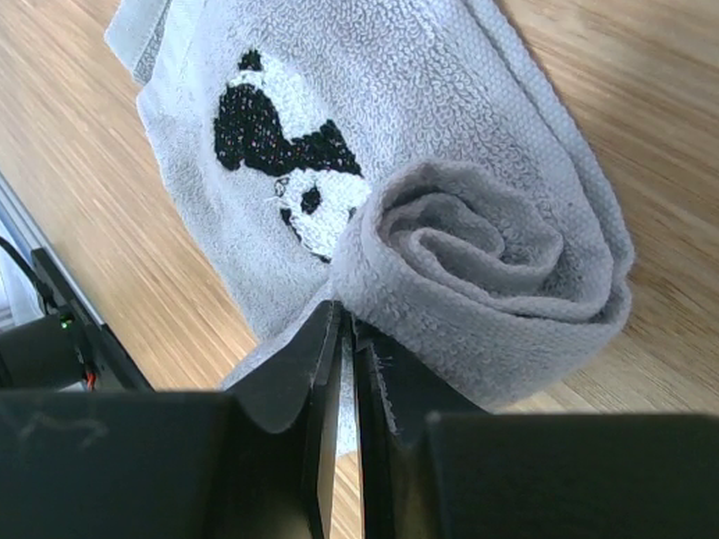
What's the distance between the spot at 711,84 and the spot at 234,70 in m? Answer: approximately 0.12 m
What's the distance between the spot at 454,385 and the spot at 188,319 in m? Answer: approximately 0.21 m
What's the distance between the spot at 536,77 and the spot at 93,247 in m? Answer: approximately 0.35 m
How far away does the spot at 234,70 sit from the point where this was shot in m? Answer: approximately 0.15 m
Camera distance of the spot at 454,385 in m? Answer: approximately 0.12 m
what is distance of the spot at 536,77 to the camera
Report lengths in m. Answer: approximately 0.11 m
